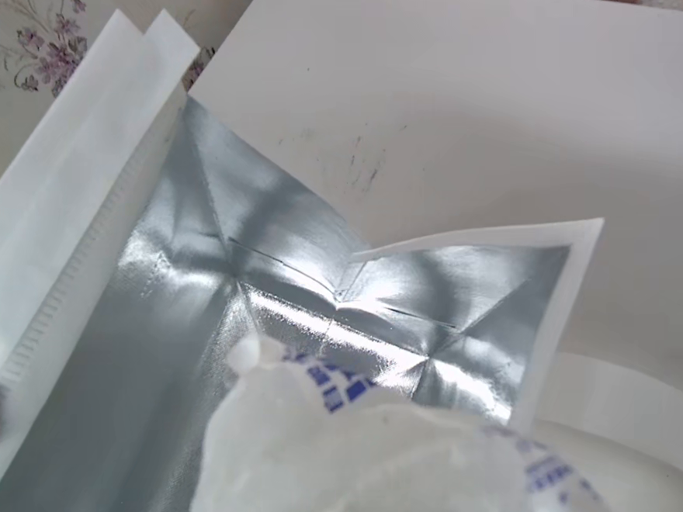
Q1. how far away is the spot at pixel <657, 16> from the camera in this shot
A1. 0.502 m

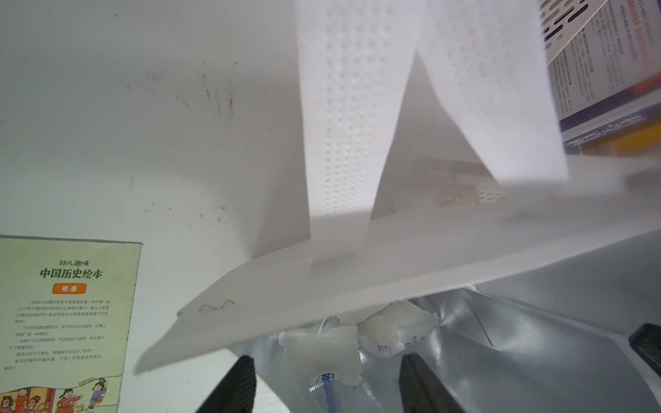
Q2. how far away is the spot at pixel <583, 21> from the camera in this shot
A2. 0.366 m

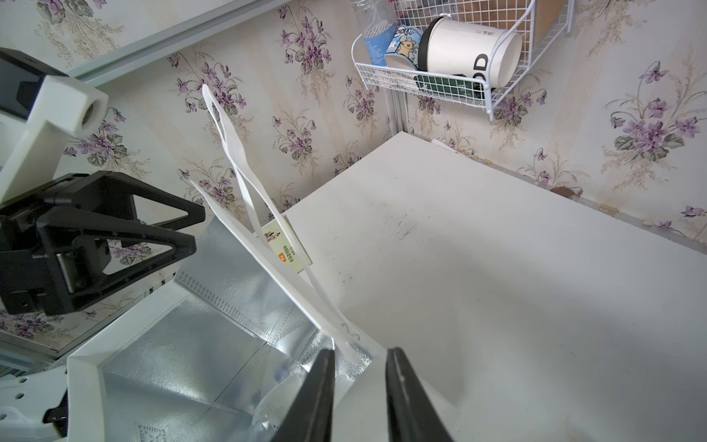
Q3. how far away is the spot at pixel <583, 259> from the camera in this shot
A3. 0.388 m

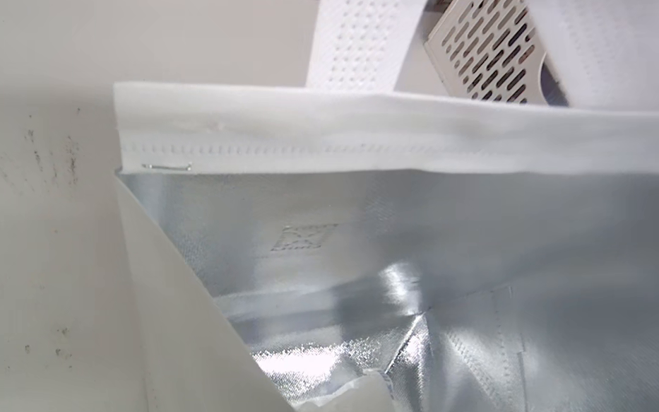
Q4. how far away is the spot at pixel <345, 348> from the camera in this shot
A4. 0.378 m

